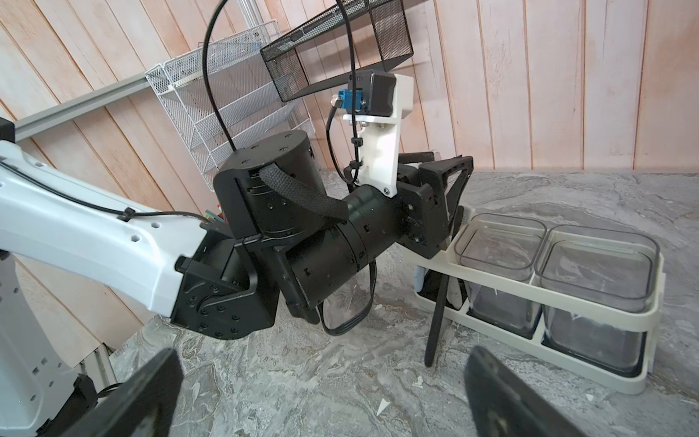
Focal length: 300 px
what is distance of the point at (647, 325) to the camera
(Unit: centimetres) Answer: Approx. 25.8 centimetres
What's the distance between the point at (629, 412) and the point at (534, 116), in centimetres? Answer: Approx. 45.7 centimetres
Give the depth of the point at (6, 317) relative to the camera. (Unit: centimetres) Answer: Approx. 26.3 centimetres
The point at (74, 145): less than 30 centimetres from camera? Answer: No
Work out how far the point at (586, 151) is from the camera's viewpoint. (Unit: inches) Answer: Approx. 22.2 inches
